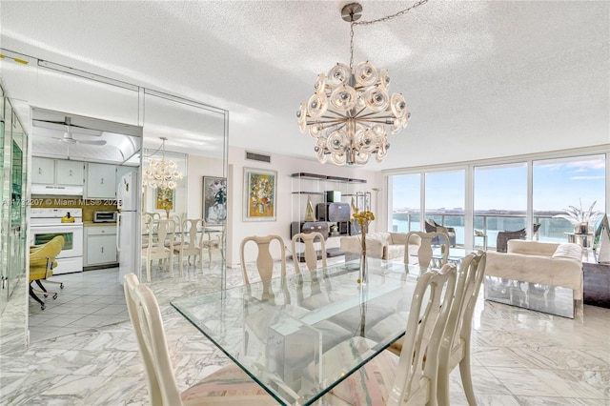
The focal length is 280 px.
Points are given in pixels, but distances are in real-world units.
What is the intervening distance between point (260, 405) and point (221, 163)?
299 cm

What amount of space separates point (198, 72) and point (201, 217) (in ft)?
5.85

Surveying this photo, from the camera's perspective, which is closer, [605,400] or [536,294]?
[605,400]

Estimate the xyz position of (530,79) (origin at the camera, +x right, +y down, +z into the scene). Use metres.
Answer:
(2.06, -1.13, 2.53)

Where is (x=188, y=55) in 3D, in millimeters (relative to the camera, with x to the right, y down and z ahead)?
(-934, -1178, 2211)

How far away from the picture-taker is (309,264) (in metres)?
2.90

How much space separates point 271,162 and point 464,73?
4334 mm

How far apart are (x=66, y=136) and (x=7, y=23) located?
1264 millimetres

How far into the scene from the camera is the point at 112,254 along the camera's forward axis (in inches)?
157

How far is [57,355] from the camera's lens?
223 cm

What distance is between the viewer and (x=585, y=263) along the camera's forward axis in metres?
3.46

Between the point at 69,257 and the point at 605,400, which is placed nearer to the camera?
the point at 605,400

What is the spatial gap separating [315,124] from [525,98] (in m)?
2.43

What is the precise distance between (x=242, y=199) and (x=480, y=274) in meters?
4.78

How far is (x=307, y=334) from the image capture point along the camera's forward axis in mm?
1434

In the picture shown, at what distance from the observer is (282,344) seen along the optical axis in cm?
134

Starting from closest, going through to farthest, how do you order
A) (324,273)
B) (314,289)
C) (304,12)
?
(304,12) → (314,289) → (324,273)

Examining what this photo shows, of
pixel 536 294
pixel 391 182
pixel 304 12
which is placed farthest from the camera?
pixel 391 182

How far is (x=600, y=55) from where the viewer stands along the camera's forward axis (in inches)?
83.5

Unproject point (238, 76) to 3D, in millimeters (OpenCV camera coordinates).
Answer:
(-612, -1166, 2553)

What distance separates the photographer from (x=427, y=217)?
7.71m

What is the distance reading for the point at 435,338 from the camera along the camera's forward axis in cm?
112
